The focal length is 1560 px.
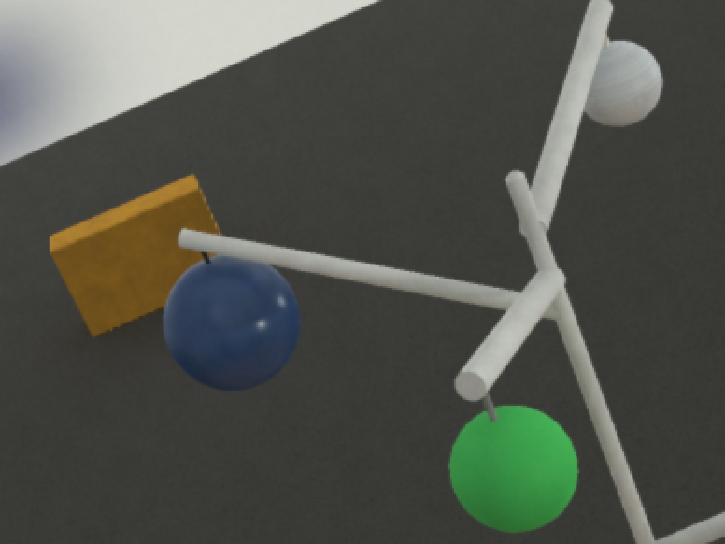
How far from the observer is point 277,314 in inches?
28.90

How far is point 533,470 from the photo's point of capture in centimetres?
59.7

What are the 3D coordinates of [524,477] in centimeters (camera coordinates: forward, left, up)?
(59.7, -6.1, -7.8)

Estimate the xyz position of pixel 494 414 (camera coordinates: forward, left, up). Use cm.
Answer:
(60.7, -5.0, -5.5)

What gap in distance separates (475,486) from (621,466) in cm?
13.9

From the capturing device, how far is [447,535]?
2477 millimetres

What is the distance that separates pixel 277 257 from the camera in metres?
0.723

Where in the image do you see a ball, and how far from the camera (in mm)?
(623, 85), 782 mm

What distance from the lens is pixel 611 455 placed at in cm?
71.8

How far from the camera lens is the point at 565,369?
109.63 inches

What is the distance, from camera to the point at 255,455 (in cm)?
290.0

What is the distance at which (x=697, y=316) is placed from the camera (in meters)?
2.783
